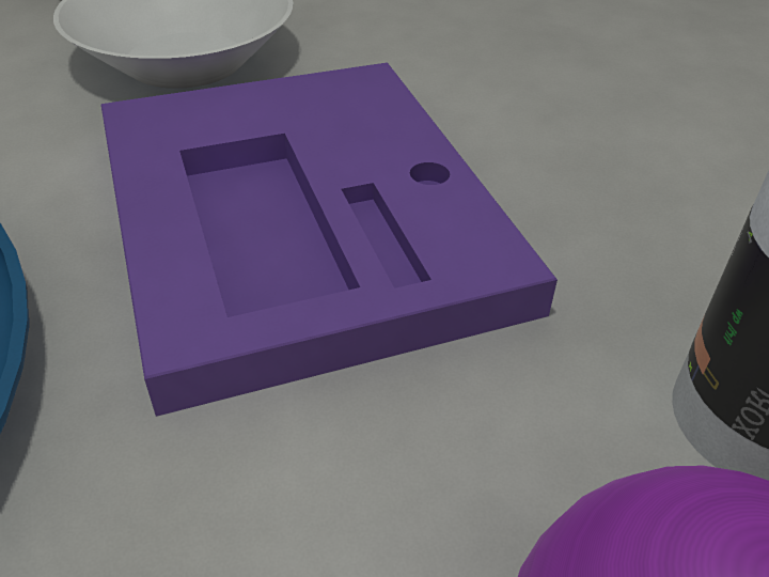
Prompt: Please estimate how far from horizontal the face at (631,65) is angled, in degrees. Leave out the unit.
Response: 0

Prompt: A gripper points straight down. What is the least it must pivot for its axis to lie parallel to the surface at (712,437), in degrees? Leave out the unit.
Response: 0

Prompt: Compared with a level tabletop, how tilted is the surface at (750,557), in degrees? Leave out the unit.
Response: 10

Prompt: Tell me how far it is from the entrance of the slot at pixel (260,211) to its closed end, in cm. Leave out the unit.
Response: 1

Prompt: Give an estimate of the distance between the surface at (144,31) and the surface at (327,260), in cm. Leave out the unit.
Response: 19

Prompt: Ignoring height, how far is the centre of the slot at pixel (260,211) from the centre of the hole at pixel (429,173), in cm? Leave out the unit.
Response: 6

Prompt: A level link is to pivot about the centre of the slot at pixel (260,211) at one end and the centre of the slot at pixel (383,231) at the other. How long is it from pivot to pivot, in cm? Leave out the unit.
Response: 4

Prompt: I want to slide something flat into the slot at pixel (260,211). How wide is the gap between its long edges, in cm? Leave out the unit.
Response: 4

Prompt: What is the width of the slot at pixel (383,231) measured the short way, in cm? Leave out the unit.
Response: 1

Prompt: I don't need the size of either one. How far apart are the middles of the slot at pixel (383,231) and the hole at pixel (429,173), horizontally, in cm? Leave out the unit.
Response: 4

